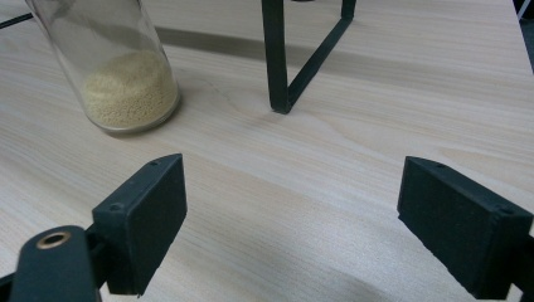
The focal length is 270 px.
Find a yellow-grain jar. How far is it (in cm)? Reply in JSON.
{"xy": [120, 69], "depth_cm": 12.6}
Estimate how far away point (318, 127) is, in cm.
13.8
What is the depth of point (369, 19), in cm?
23.5
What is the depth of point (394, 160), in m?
0.118
